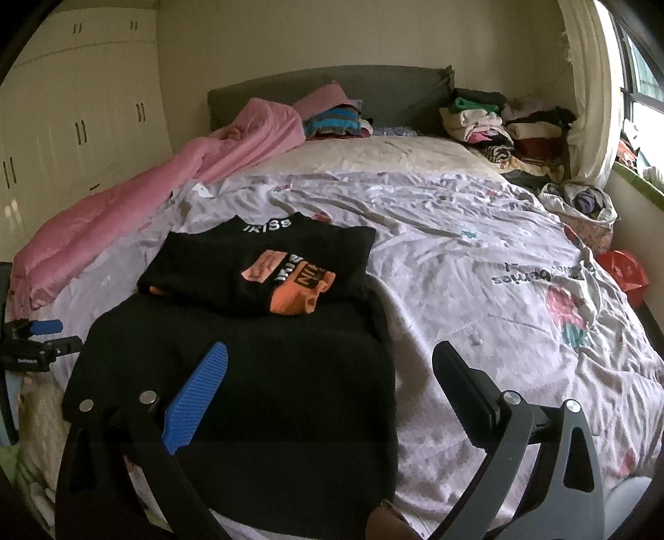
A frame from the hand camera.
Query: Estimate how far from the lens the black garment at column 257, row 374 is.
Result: 8.4 inches
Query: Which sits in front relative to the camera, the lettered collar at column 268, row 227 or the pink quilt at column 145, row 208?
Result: The lettered collar
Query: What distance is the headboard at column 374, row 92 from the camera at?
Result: 63.3 inches
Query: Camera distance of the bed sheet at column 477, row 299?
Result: 11.0 inches
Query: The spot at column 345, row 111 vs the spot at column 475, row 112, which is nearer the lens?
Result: The spot at column 475, row 112
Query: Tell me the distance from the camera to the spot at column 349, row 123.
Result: 59.3 inches
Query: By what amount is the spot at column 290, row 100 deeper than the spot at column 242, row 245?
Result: 52.7 inches
